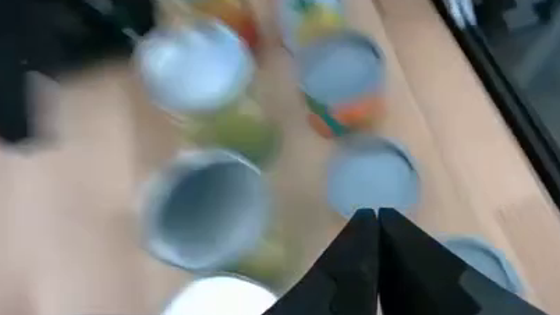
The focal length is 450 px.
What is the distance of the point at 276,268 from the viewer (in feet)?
0.939

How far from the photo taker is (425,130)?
34.0 centimetres

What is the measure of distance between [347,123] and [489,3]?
0.379 metres

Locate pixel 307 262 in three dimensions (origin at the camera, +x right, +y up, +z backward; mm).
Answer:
(20, -73, -315)

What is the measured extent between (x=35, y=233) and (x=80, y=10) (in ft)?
0.719

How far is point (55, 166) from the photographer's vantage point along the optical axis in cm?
44.7

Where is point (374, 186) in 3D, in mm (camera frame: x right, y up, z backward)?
(64, -19, -299)

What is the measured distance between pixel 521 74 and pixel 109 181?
47.60 inches

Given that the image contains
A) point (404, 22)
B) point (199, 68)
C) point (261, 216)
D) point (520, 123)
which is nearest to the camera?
point (261, 216)

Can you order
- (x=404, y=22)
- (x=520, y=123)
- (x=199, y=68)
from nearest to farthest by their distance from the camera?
(x=199, y=68) < (x=520, y=123) < (x=404, y=22)

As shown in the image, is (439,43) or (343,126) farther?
(439,43)

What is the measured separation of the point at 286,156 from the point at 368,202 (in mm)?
86

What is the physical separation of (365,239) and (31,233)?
40.9 centimetres

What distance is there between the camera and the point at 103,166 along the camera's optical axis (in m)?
0.436

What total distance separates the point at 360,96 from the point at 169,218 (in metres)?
0.147

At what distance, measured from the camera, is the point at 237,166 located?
24.6 centimetres

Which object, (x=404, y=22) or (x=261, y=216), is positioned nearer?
(x=261, y=216)

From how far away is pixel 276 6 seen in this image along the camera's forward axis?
34.6cm

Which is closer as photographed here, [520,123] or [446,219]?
[446,219]

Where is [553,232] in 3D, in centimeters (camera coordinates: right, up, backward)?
(21.4, -5.9, -33.1)

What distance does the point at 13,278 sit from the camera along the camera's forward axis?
1.321 ft

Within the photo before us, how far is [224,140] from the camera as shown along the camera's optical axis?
302mm

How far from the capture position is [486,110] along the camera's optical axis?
1.276 ft
